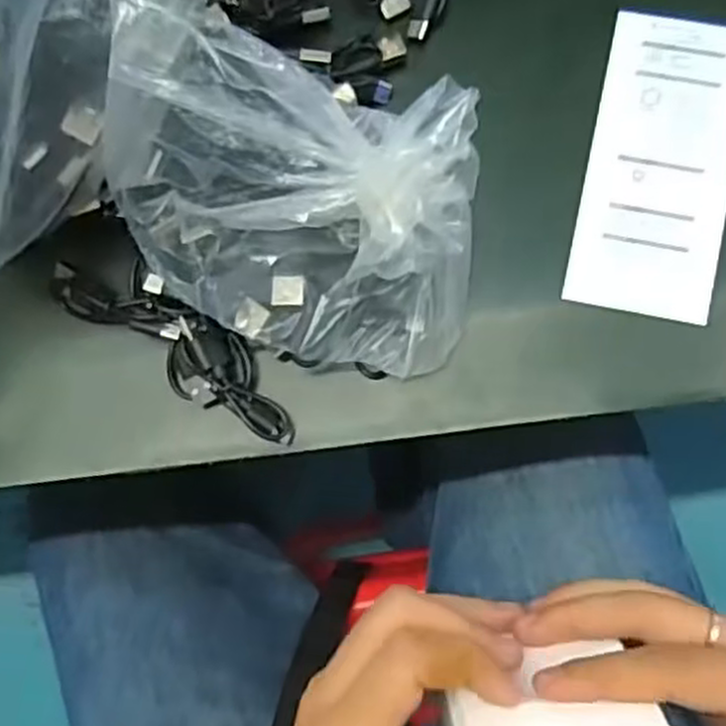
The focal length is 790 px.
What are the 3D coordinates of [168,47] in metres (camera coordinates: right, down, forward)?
(-0.067, -0.108, 0.272)

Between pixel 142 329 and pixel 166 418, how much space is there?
3.7 centimetres

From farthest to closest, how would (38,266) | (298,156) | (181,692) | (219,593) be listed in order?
(219,593) > (181,692) > (38,266) > (298,156)

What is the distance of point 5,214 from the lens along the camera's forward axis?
277 millimetres

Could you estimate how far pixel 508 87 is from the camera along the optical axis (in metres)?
0.33

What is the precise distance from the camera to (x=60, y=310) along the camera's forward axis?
32.3cm

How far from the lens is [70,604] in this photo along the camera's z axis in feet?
1.71

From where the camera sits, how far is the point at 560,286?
0.31 m

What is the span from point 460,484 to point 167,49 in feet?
0.96

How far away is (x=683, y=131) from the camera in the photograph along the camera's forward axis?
0.32 meters

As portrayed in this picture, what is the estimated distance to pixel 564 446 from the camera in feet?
1.62

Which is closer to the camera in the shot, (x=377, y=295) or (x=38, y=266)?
(x=377, y=295)

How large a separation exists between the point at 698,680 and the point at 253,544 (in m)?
0.40

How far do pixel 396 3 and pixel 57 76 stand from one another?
0.14m

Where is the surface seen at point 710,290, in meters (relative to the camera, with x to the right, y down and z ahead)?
(0.134, -0.028, 0.307)

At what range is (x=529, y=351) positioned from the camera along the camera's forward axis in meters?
0.31

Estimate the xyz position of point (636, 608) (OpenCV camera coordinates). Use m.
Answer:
(0.091, 0.082, 0.262)

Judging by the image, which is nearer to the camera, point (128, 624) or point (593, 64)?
point (593, 64)

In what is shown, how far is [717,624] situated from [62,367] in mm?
262

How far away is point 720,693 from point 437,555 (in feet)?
0.86

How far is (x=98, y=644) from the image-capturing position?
1.636 feet

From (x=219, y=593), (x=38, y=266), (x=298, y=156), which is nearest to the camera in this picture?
(x=298, y=156)

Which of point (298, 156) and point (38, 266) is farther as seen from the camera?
point (38, 266)
